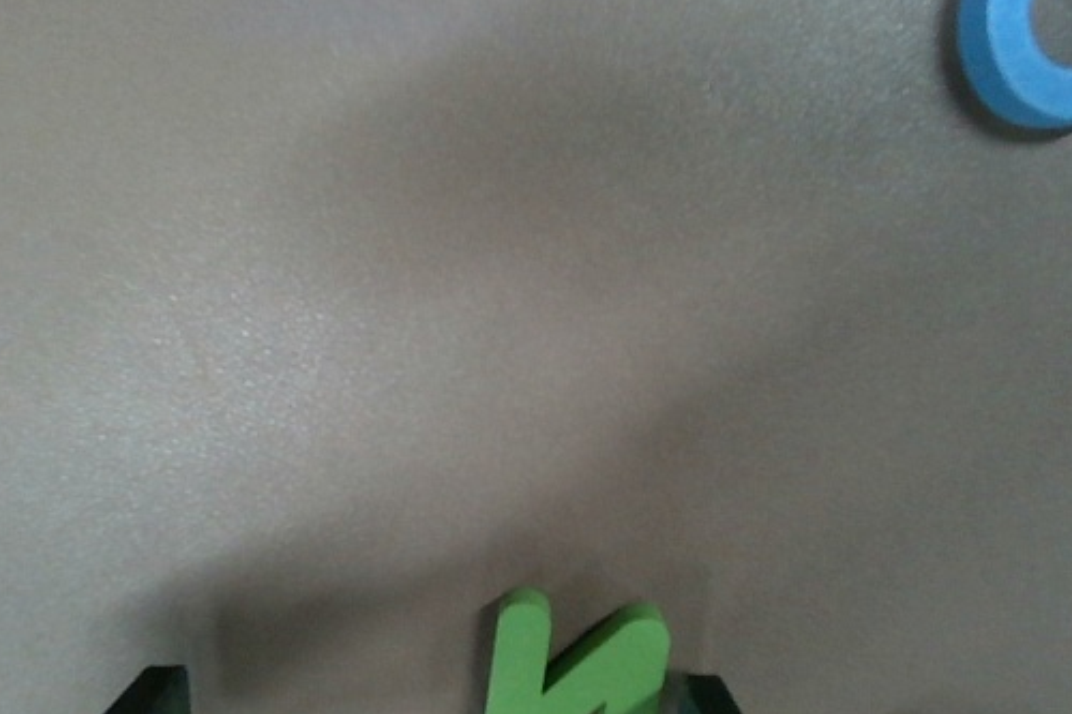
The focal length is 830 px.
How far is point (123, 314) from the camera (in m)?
0.14
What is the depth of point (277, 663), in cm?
15.2
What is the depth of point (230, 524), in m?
0.15
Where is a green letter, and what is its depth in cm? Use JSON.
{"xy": [612, 674], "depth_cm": 14.4}
